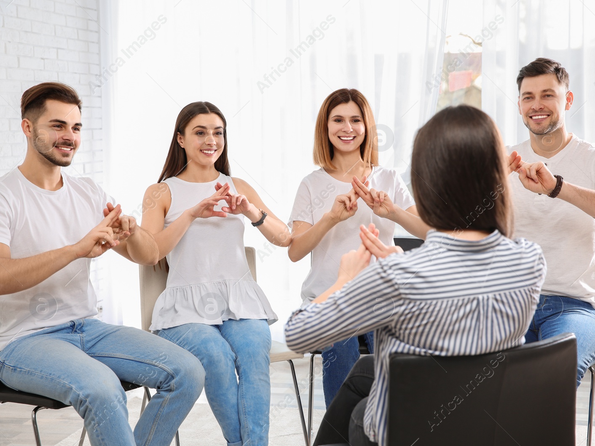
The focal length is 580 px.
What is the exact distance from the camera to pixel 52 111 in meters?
1.99

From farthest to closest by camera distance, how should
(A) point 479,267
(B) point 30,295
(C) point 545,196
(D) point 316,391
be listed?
1. (D) point 316,391
2. (C) point 545,196
3. (B) point 30,295
4. (A) point 479,267

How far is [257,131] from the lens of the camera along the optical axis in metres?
3.66

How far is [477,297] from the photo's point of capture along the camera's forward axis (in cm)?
111

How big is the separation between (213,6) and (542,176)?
8.13ft

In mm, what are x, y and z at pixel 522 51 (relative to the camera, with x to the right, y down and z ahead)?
(1244, -947, 3199)

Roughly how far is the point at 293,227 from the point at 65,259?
924mm

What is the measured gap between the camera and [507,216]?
1.20 m

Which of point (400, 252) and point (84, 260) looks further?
point (84, 260)

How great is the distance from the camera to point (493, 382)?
1139mm

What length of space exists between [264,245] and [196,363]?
5.82ft

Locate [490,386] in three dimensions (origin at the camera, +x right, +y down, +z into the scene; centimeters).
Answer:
(38, 32, 114)

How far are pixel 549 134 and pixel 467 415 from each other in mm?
1486

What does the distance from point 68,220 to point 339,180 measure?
106 cm

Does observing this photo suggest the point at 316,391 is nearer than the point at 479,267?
No

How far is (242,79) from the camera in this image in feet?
12.0

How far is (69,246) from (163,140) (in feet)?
6.99

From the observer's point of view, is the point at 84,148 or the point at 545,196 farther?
the point at 84,148

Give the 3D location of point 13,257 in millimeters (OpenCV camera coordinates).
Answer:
(-925, 111, 1885)

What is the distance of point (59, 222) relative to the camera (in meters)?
2.00

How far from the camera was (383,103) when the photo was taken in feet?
11.2

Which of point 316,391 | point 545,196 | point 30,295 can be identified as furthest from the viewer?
point 316,391

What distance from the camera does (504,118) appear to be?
3262mm
